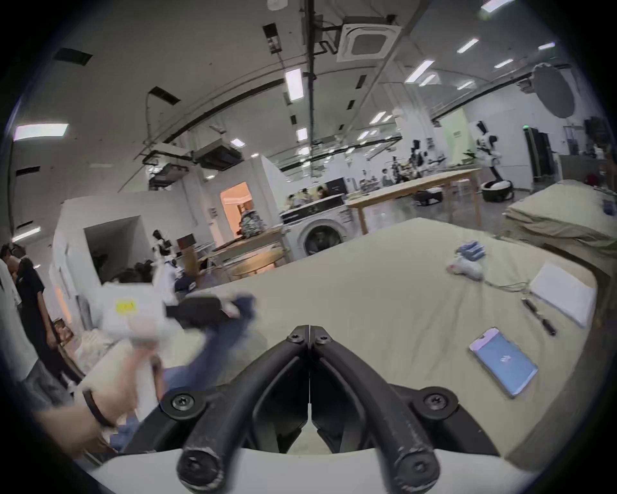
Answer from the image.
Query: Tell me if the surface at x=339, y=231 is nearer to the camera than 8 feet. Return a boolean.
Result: true
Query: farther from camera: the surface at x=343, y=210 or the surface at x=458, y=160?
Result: the surface at x=458, y=160
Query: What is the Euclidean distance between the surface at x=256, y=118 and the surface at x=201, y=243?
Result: approximately 18.9 feet
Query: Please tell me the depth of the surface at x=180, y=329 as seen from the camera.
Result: approximately 2.2 feet
